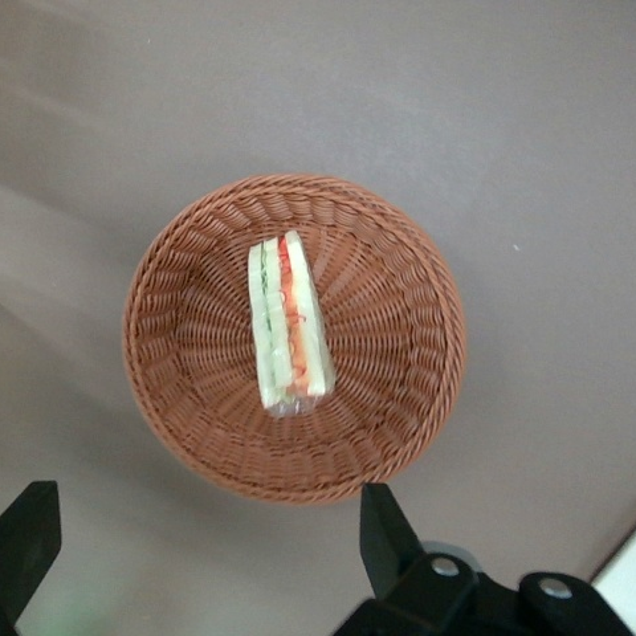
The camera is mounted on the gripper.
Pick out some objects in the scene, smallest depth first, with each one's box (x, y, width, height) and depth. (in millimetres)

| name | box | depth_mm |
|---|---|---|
| wrapped sandwich | [248, 231, 87, 186] | 373 |
| brown wicker basket | [125, 175, 340, 329] | 458 |

